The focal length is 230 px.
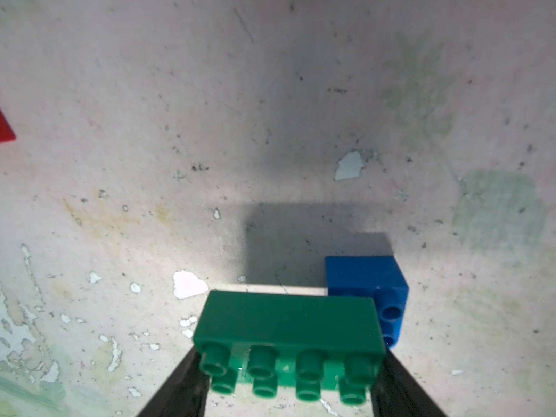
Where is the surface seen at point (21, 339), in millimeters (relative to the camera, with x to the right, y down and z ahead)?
(-181, 86, 167)

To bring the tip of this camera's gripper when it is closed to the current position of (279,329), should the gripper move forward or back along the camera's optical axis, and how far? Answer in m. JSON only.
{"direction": "back", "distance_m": 0.020}

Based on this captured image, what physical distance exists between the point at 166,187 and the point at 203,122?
0.033m

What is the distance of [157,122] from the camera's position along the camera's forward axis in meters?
0.093

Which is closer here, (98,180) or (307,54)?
(307,54)

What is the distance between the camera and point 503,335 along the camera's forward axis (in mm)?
119

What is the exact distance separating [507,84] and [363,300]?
8.1 centimetres

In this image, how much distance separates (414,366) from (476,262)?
2.92 inches

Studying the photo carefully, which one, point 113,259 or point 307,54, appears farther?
point 113,259

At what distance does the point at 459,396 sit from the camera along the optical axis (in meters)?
0.143

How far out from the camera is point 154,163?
0.330ft

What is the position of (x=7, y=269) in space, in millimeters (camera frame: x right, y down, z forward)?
(-156, 33, 138)

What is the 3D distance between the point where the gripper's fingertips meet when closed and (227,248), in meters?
0.049

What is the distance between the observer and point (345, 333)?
7.3 centimetres

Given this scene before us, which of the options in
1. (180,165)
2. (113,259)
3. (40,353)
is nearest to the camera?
(180,165)

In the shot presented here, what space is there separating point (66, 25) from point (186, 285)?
10.9 cm

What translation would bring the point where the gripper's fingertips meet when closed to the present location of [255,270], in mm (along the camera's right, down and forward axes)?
(-14, -24, 25)

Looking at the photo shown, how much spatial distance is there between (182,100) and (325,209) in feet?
0.224

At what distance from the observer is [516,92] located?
0.249 feet

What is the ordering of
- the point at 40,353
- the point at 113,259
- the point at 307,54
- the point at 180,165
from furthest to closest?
the point at 40,353, the point at 113,259, the point at 180,165, the point at 307,54

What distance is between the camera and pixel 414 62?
0.249 ft

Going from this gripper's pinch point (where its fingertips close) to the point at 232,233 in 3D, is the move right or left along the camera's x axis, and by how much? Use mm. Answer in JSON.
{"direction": "left", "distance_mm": 24}

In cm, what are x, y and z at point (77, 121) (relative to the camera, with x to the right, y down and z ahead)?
(-8.0, -3.2, 9.7)

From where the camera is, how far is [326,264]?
10.5 centimetres

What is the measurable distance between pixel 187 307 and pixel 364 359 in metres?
0.103

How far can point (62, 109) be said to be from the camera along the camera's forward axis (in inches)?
3.75

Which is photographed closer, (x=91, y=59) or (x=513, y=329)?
(x=91, y=59)
